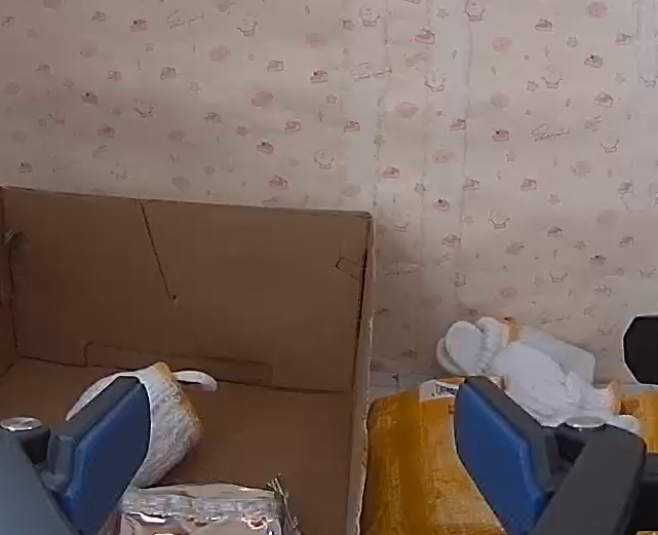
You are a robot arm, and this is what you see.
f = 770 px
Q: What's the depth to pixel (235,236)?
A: Roughly 415 millimeters from the viewpoint.
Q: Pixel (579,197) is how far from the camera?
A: Around 428 millimeters.
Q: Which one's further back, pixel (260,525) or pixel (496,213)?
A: Pixel (496,213) is the more distant one.
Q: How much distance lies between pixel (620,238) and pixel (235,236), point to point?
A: Estimated: 227 millimeters.
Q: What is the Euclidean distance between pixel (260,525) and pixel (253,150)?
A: That's roughly 219 millimeters.
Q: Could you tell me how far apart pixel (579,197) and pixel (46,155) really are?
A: Close to 324 millimeters.
